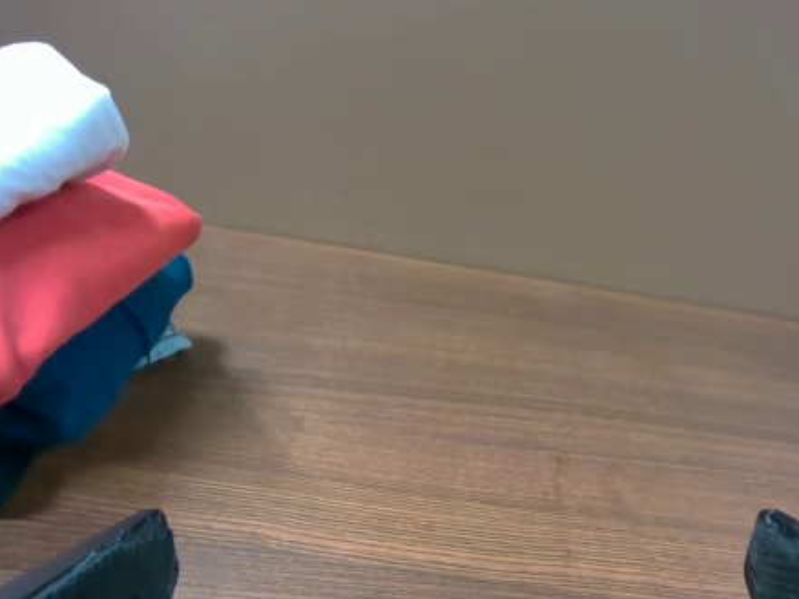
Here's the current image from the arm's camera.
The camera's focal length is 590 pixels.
Sideways move to line up with the white fabric seen at (0, 125), please. (Unit: cm) Leave out the unit. Count right as positive. -19.5
What's the z-distance of the white fabric seen at (0, 125) from the camera? (Unit: cm) Leave out the unit. 24.6
